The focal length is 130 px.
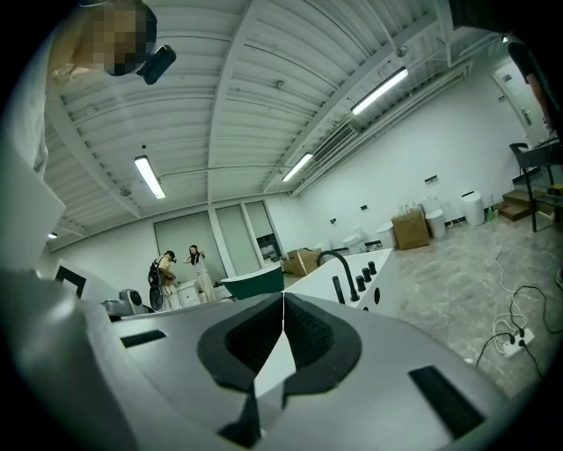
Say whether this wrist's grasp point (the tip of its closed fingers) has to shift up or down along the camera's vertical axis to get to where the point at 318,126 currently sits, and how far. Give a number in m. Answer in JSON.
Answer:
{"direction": "up", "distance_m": 1.881}

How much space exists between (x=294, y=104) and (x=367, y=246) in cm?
379.3

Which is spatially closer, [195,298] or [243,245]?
[195,298]

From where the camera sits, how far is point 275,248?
4424mm

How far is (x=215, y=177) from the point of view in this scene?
9.226ft

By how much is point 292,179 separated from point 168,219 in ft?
13.233

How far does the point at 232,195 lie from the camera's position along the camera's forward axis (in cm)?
380.3

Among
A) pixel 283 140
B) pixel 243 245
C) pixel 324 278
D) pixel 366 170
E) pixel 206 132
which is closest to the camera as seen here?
pixel 324 278

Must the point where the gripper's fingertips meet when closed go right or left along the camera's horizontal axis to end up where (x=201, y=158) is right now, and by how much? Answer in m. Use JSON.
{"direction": "left", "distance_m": 1.532}

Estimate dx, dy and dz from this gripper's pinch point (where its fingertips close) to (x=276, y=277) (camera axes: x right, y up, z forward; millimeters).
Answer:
(-112, -998, 2466)

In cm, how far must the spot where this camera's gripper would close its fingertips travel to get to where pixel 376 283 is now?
89.9

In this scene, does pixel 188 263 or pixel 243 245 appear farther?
pixel 243 245

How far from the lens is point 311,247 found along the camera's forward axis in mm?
4867

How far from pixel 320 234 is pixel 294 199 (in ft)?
5.614

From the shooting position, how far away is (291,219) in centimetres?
481.5

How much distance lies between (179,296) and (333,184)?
503.7cm

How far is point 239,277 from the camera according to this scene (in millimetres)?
2376

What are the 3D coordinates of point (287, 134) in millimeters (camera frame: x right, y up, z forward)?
(93, 1832, 2346)

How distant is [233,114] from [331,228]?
4112mm

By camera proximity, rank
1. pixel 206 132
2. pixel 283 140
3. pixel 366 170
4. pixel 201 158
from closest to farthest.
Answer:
pixel 206 132 → pixel 201 158 → pixel 283 140 → pixel 366 170

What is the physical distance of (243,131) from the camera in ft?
6.349

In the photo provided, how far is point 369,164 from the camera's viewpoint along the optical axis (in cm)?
284.3

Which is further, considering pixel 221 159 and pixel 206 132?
pixel 221 159

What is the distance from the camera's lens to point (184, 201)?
3083 millimetres

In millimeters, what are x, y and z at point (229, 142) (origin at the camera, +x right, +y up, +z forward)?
(-950, 1488, 2040)

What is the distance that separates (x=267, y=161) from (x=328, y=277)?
2.875 meters

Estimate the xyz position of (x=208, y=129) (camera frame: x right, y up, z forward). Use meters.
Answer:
(-1.123, 1.464, 1.611)
